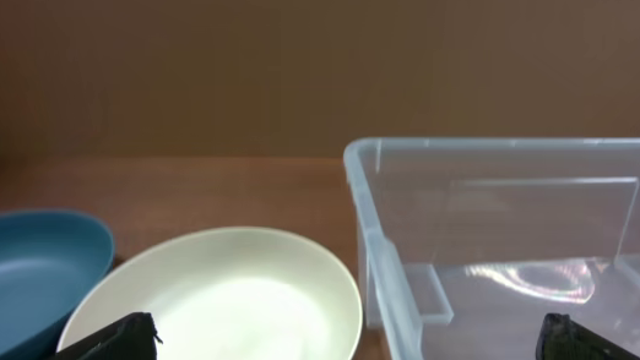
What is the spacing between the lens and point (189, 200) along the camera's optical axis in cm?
51.0

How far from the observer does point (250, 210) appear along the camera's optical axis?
1.606ft

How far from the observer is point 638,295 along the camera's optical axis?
1.163 ft

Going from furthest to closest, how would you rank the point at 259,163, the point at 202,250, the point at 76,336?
1. the point at 259,163
2. the point at 202,250
3. the point at 76,336

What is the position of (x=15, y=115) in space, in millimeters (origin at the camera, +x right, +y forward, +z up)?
(-425, 588, 90)

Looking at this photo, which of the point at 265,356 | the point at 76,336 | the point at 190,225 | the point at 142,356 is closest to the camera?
the point at 142,356

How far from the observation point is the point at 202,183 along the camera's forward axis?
1.806 ft

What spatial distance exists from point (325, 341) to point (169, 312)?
132mm

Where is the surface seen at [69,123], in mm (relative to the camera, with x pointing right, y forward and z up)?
(-356, 593, 81)

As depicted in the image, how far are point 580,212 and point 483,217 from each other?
0.10 m

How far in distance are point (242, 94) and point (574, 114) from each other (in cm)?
51.2

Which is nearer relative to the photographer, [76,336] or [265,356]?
[76,336]

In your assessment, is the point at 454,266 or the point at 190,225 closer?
the point at 454,266

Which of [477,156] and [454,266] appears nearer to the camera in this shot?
[477,156]

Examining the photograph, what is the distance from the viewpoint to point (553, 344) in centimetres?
8.4

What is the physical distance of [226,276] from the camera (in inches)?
14.54

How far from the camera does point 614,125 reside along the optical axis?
2.004ft

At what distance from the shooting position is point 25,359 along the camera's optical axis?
0.894 feet

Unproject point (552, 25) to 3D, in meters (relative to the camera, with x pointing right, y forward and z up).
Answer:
(0.326, 0.538, 0.218)

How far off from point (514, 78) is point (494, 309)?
0.38m

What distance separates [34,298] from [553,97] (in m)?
0.69

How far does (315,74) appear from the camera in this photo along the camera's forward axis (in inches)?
22.26

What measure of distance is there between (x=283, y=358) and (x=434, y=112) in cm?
42.9
